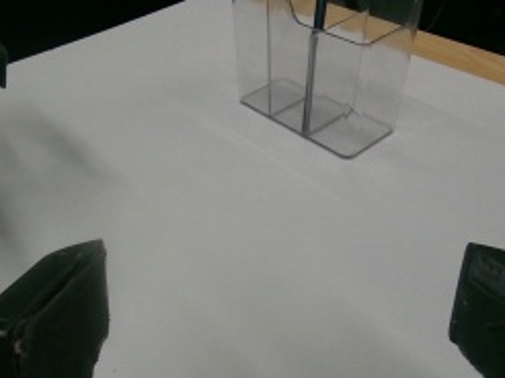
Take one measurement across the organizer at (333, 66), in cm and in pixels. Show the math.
Actual size ≈ 13.4 cm
Opposite edges: (239, 79), (405, 79)
Size in the image = 405 - 239 = 166 px
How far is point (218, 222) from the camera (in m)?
0.294
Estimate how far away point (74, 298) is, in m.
0.077
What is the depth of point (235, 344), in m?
0.233
